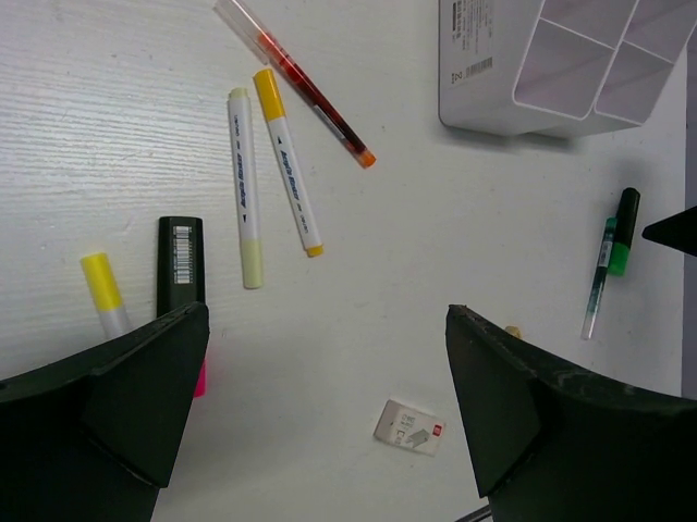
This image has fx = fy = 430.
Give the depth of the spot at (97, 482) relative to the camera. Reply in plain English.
Close to 8.4 centimetres.
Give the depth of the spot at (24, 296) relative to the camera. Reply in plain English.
Close to 21.5 centimetres.
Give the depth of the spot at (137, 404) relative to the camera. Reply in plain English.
Close to 10.0 centimetres.
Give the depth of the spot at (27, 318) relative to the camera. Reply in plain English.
Close to 21.6 centimetres.
